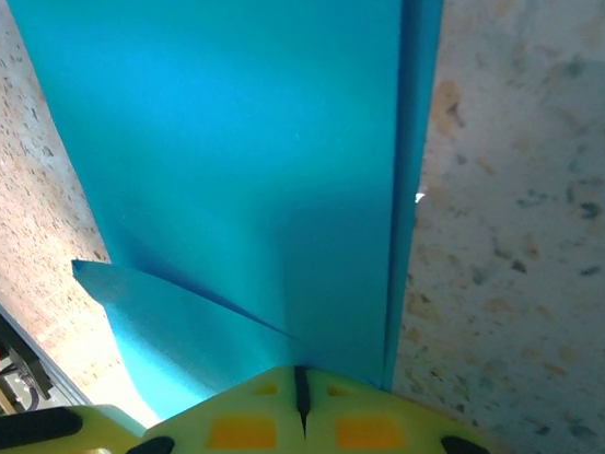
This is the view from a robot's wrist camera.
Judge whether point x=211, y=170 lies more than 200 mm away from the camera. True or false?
false
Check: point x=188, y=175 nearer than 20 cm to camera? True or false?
true
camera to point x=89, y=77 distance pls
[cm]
9.3 cm
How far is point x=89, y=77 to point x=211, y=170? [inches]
1.5 in
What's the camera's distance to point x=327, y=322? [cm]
7.9 cm
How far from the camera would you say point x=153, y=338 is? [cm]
14.4 cm
